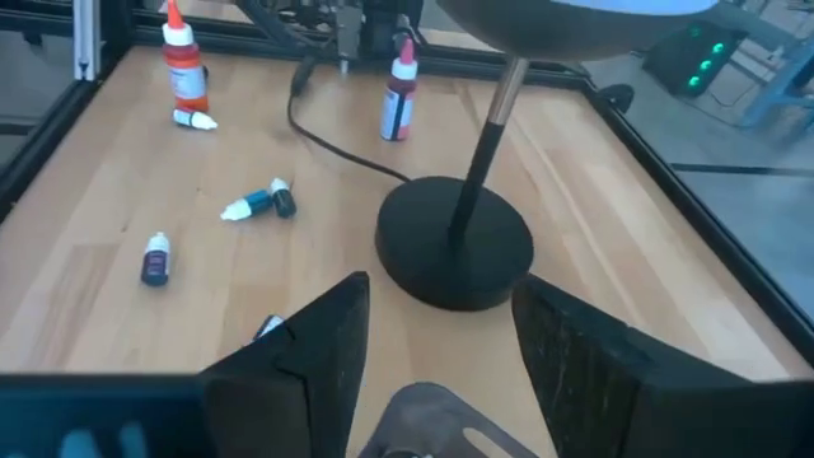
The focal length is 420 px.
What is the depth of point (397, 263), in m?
0.35
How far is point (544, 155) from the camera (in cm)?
55.3
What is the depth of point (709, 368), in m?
0.06
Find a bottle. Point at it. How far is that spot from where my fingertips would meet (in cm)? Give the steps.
Where the fingertips would meet: pixel (446, 298), depth ≈ 10.9 cm
Bottle: pixel (397, 110), depth ≈ 48.6 cm
Ahead = object depth − fingertip depth = 48.6 − 10.9 = 37.7 cm
Right of the fingertips ≈ -2.1 cm
Down from the fingertips ≈ -15.6 cm
Straight-line distance = √(ahead² + right² + down²) = √(37.7² + (-2.1)² + (-15.6)²) = 40.9 cm
